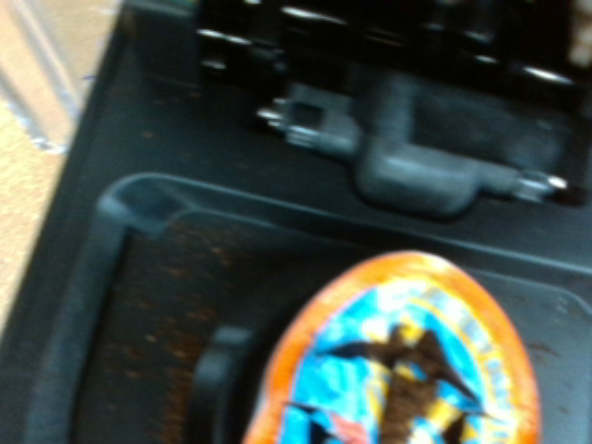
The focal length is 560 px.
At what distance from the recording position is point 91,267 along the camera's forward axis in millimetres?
93

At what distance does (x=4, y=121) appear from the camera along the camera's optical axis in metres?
0.297

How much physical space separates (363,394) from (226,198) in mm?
41

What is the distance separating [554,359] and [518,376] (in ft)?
0.071

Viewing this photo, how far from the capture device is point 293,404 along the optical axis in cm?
8.0

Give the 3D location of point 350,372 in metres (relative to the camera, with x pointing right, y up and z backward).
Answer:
(0.007, -0.022, -0.084)

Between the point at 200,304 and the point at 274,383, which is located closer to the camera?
the point at 274,383

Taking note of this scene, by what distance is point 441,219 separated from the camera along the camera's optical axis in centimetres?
10.1

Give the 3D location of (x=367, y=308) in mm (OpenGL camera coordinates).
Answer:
(10, -13, -87)

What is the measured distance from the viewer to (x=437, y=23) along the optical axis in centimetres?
10.3

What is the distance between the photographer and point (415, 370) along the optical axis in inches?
3.52

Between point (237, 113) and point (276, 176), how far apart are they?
0.014 meters

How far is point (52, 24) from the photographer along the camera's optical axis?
0.151 meters

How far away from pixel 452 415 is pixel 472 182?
39 millimetres

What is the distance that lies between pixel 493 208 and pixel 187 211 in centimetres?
5.6

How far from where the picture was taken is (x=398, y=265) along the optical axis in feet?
0.294

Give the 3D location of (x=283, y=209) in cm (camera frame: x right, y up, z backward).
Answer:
(-0.4, 0.2, -10.0)

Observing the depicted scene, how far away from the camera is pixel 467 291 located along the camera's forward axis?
0.092 m

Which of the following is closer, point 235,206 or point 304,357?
point 304,357

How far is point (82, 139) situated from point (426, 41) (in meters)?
0.064
